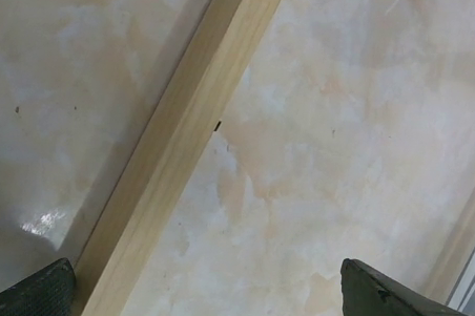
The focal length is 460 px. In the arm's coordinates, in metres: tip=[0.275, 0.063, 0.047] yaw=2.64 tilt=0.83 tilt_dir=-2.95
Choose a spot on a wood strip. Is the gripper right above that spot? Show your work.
Wood strip: at (124, 236)
Spot straight below the gripper: (159, 243)
Offset right in the picture ~ -0.016 m
Offset up in the picture ~ 0.008 m
Picture right, in the arm's axes = (cos(yaw), sin(yaw)) = (cos(2.64), sin(2.64)) = (-0.877, 0.481)
Picture up, in the arm's axes = (-sin(yaw), cos(yaw)) = (-0.481, -0.877)
Move = offset right * picture right + offset up * picture up = -0.016 * (-0.877, 0.481) + 0.008 * (-0.481, -0.877) = (0.010, -0.015) m
Target = tip + move = (0.275, 0.063) + (0.010, -0.015) = (0.285, 0.048) m
Length of the move = sqrt(0.010**2 + (-0.015)**2) = 0.018 m
Lined up (within 0.02 m)? 0.018 < 0.02, so yes
